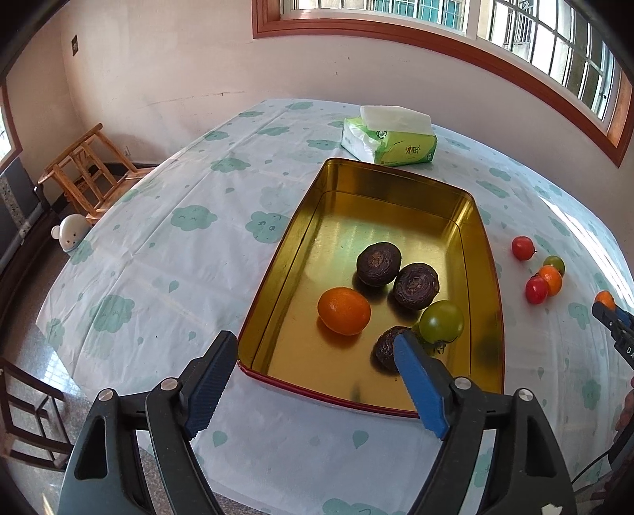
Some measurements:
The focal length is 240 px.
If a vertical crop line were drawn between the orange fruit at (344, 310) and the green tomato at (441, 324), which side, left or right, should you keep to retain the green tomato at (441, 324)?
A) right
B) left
A
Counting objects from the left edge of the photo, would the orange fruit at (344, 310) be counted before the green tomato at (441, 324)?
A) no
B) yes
B
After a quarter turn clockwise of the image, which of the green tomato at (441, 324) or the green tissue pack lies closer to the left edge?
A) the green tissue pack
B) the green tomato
B
